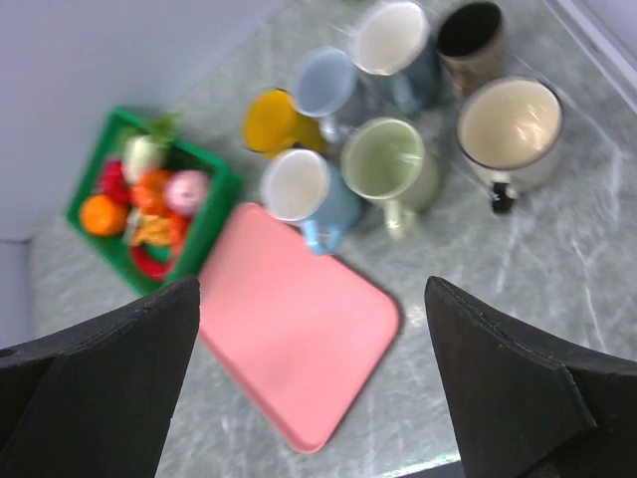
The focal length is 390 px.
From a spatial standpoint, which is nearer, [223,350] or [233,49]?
[223,350]

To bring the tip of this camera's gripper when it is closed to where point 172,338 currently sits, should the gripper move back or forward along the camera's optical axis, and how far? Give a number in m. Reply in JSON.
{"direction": "back", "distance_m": 0.027}

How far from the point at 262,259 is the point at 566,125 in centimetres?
41.0

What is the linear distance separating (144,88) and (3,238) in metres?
0.569

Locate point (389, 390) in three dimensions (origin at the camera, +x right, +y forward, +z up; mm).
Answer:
(72, 445, -175)

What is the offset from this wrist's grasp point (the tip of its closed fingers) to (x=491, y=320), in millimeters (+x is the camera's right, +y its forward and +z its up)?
(47, -51, -2)

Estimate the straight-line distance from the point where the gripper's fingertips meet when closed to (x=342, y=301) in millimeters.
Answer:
349

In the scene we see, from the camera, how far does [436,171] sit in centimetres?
43.6

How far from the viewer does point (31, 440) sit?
0.067 metres

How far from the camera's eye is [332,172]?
0.424m

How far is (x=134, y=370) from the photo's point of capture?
0.325 ft

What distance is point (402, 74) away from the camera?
394 millimetres

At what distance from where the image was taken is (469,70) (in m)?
0.386

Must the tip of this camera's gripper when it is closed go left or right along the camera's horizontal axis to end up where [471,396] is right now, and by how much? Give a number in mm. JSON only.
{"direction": "right", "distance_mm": 43}

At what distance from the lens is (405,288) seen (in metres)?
0.458

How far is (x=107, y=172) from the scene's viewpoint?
0.702 meters

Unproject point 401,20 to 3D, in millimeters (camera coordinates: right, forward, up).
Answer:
(77, 399, 222)

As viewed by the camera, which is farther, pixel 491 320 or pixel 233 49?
pixel 233 49

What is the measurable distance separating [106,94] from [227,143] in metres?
0.263

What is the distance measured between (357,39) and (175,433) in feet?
1.983

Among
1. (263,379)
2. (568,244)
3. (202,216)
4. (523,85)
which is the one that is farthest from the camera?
(202,216)

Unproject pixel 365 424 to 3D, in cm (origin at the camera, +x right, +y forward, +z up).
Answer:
(4.6, 45.1, -21.7)

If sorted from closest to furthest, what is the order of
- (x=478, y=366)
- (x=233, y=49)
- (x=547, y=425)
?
(x=547, y=425)
(x=478, y=366)
(x=233, y=49)

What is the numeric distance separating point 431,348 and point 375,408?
0.097 metres

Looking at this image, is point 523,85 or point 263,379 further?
point 263,379

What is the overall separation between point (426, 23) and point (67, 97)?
0.637 meters

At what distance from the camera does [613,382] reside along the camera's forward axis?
51 millimetres
